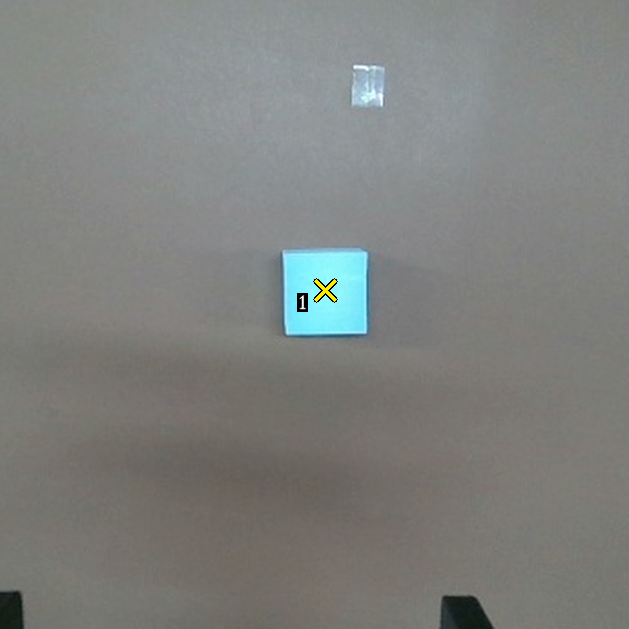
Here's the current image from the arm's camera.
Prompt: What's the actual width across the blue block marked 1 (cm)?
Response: 6.2

